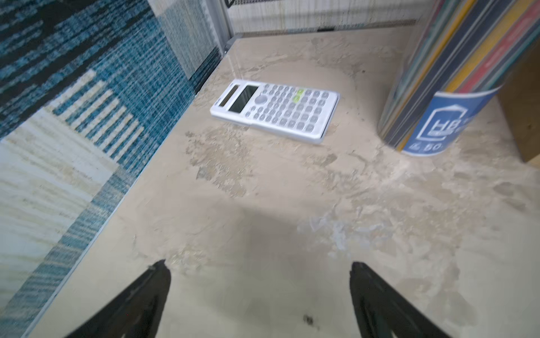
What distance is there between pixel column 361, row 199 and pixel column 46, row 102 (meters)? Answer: 0.353 meters.
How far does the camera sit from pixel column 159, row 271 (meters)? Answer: 0.085 meters.
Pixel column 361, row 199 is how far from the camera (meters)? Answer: 0.181 meters.
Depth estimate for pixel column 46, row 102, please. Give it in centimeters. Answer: 21.2 centimeters.
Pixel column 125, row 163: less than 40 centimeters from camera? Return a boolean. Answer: True
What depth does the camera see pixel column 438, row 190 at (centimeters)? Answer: 17.0 centimeters.
